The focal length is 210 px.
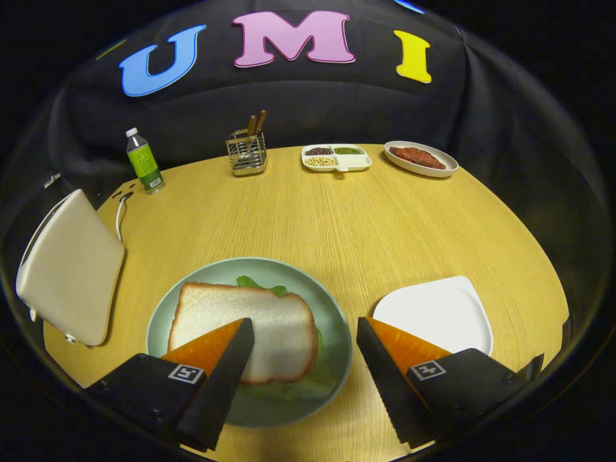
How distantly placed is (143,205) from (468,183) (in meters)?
0.787

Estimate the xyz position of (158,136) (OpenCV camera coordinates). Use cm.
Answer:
(-48.9, -36.2, 49.1)

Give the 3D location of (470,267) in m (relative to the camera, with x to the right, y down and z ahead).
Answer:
(0.224, 0.054, 0.222)

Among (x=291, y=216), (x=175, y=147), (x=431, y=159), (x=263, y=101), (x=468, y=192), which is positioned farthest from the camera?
(x=175, y=147)

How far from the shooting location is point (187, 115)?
466 millimetres

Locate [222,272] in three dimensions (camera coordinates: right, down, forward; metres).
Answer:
(-0.096, 0.053, 0.218)

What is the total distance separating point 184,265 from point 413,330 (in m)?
0.297

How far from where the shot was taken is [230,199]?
0.373 meters

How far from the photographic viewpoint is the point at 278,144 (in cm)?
59.7

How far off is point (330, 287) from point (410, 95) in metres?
0.710

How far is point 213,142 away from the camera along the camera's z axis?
558 millimetres

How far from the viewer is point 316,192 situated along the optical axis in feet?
1.225

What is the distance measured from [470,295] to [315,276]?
0.638ft

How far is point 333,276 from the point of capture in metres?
0.235

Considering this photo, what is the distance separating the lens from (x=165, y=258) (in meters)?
0.261

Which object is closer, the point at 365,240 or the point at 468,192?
the point at 365,240

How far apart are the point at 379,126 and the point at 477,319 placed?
0.655 meters

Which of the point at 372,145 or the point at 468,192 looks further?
the point at 372,145

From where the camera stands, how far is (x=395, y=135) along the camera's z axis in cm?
60.2

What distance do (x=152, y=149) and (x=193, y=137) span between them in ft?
0.562

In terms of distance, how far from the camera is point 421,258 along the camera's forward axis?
0.800 feet

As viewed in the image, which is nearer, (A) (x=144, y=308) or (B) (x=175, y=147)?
(A) (x=144, y=308)

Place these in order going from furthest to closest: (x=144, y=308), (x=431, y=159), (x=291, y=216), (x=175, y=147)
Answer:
(x=175, y=147)
(x=431, y=159)
(x=291, y=216)
(x=144, y=308)
